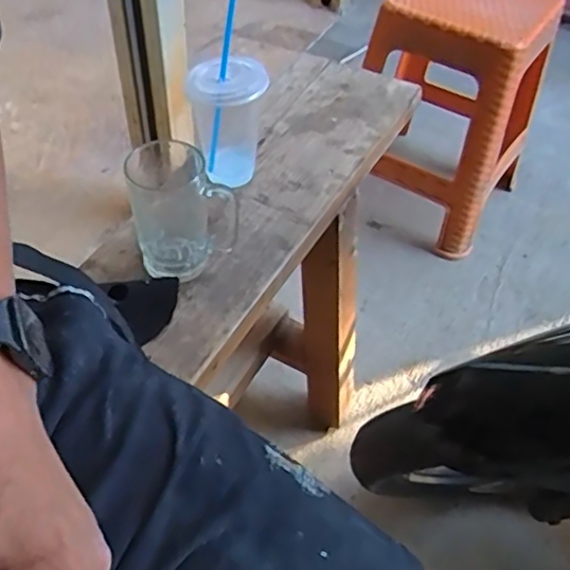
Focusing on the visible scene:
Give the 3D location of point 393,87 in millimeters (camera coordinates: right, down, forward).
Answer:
(150, -276, 885)

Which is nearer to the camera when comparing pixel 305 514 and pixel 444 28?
pixel 305 514

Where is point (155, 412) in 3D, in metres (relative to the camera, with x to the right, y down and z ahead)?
(-0.084, 0.082, 0.401)

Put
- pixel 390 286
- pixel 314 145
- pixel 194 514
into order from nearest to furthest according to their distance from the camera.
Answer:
pixel 194 514 → pixel 314 145 → pixel 390 286

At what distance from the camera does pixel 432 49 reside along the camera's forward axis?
3.735 feet

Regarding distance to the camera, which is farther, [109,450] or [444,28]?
[444,28]

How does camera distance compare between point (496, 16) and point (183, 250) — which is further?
point (496, 16)

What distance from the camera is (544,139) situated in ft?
5.399

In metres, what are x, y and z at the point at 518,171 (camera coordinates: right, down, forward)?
(0.556, -0.273, 1.537)

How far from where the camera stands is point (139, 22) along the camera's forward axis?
102.6cm

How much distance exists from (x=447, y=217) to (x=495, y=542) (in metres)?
0.642

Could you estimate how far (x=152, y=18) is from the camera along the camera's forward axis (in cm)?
100.7

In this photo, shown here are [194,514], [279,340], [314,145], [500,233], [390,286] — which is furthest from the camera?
[500,233]

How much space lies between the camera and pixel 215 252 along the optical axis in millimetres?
662

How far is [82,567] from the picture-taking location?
0.872 feet

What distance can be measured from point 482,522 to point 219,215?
0.630m

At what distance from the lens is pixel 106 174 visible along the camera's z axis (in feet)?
4.823

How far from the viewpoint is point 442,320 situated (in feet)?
4.111

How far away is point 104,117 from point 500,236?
1.042 m

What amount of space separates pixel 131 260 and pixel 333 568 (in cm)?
39.5

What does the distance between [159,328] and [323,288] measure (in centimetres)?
32.4

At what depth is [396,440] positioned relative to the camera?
716 mm

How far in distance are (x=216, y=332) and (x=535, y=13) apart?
90.4cm
